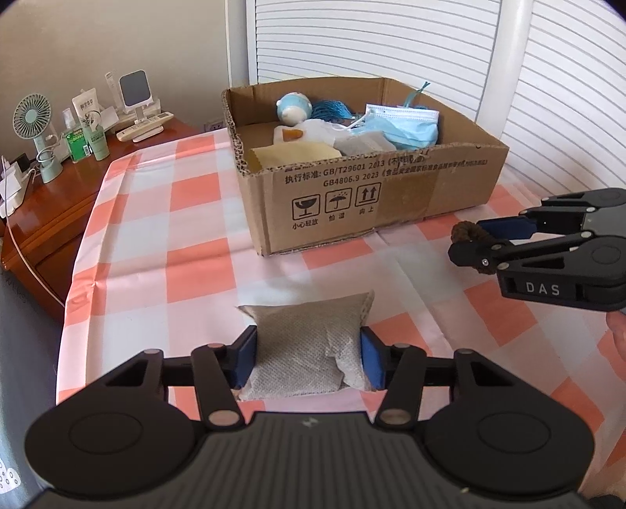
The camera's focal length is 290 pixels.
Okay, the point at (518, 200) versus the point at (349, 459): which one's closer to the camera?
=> the point at (349, 459)
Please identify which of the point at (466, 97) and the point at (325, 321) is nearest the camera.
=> the point at (325, 321)
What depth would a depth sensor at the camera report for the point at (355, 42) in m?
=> 0.508 m
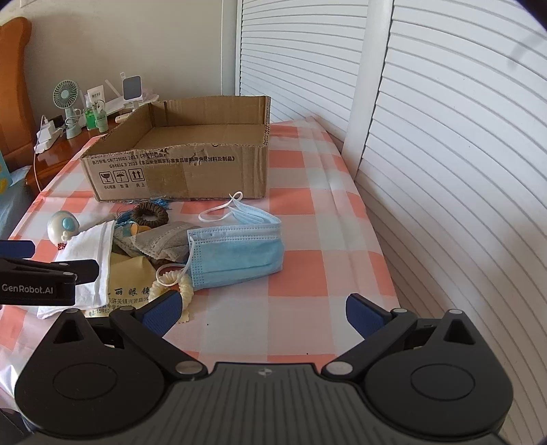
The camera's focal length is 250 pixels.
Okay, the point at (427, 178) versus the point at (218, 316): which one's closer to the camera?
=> the point at (218, 316)
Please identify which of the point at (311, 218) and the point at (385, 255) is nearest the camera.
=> the point at (311, 218)
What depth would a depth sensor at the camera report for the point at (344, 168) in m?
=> 0.398 m
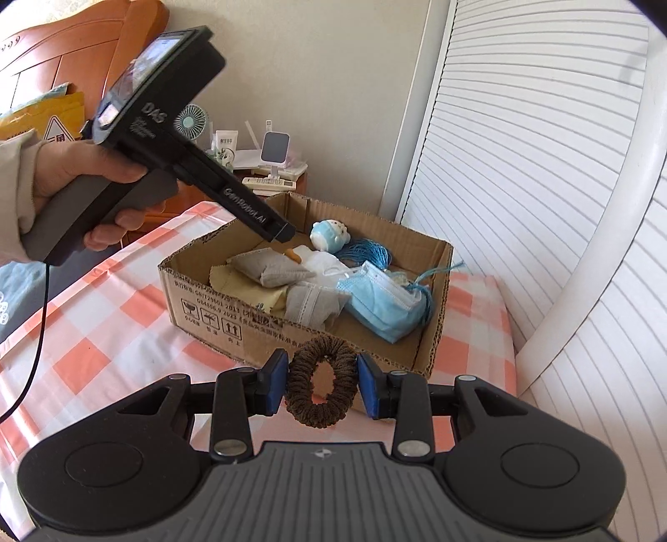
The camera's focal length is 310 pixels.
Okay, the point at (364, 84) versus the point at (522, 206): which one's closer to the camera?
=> the point at (522, 206)
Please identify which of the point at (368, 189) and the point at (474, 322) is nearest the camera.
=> the point at (474, 322)
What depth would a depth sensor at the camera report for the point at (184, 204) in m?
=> 0.649 m
